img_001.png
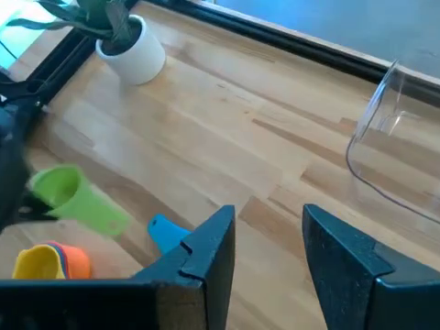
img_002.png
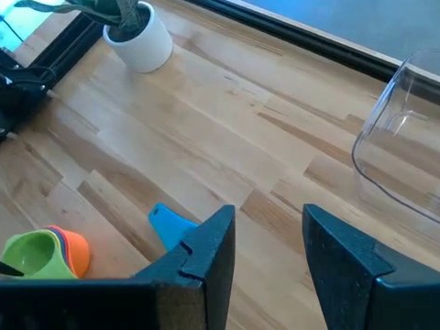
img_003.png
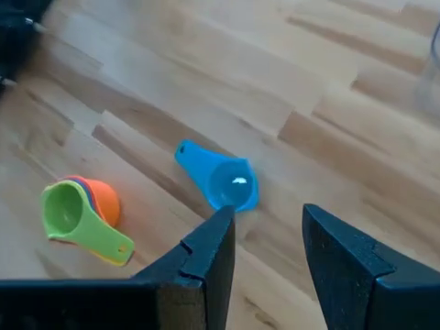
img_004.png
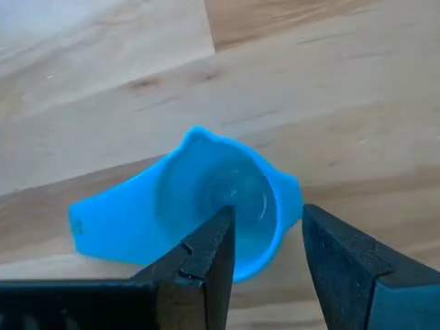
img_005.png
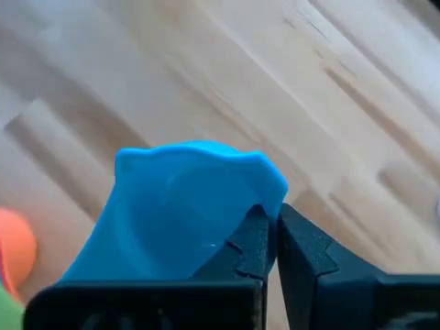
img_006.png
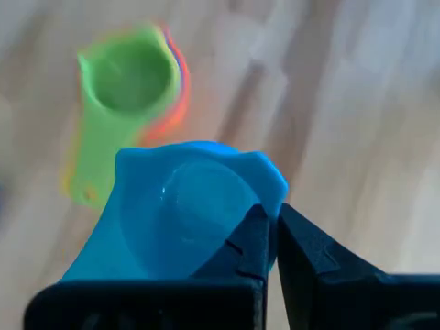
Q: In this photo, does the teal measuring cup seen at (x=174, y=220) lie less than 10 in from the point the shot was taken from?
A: Yes.
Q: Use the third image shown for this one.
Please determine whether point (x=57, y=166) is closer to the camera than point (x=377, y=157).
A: No.
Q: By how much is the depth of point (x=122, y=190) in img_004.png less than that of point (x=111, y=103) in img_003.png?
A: 12.2 in.
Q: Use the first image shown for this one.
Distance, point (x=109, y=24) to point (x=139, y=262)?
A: Approx. 14.1 in.
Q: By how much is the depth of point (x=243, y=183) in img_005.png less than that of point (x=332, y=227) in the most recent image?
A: 6.9 in.
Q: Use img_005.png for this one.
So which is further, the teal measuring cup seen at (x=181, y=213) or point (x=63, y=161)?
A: Point (x=63, y=161).
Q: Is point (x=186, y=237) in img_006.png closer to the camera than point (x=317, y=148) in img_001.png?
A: Yes.
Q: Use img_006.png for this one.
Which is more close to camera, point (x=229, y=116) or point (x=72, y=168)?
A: Point (x=72, y=168).
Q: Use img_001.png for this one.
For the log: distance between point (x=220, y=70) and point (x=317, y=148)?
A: Approx. 9.0 in.
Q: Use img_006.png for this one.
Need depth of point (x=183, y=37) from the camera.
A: Approx. 11.9 in.
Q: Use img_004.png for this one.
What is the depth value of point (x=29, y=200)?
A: Approx. 7.7 in.
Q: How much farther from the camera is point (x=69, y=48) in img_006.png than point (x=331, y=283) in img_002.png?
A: 8.4 in.
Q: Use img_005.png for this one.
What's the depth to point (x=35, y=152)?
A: Approx. 11.8 in.
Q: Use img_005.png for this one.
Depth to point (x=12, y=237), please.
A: Approx. 10.2 in.
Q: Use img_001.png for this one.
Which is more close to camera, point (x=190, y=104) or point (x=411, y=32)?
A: Point (x=190, y=104).
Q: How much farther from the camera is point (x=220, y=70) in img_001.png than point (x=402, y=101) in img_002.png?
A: 5.0 in.
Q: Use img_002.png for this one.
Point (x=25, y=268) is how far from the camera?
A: Approx. 16.4 in.
